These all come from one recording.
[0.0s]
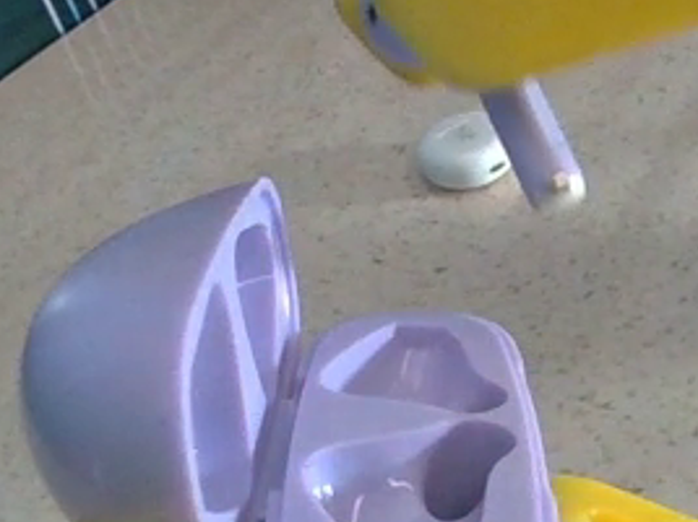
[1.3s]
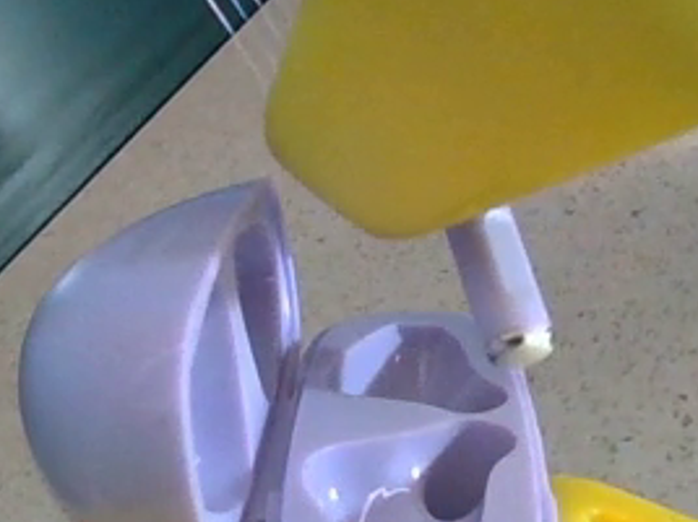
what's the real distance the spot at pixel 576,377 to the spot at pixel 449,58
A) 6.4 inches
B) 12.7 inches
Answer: B) 12.7 inches
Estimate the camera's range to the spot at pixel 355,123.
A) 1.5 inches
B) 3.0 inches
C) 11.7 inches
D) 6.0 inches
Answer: B) 3.0 inches
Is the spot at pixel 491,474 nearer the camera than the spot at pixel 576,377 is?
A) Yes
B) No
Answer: A) Yes
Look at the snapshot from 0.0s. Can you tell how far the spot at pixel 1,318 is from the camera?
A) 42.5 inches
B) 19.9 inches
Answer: B) 19.9 inches
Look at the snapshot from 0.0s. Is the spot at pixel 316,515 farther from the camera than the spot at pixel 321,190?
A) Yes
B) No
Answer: B) No
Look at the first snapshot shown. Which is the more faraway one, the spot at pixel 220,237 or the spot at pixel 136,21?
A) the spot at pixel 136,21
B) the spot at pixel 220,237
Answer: A) the spot at pixel 136,21
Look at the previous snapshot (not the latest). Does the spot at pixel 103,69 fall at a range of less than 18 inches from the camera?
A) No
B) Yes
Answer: A) No
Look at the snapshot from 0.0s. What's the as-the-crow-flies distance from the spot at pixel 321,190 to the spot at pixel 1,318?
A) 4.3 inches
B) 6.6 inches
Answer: B) 6.6 inches
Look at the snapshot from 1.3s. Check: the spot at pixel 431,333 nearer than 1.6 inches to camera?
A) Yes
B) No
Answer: B) No
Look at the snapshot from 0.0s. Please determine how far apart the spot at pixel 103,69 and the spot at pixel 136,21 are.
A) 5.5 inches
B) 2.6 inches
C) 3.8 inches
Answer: B) 2.6 inches
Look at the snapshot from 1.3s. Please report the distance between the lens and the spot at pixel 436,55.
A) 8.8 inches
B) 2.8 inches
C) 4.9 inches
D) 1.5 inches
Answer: B) 2.8 inches
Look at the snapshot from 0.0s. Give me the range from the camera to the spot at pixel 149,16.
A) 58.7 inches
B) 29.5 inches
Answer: B) 29.5 inches
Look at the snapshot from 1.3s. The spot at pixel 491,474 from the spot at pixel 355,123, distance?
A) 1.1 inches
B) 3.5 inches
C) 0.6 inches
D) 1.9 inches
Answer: A) 1.1 inches
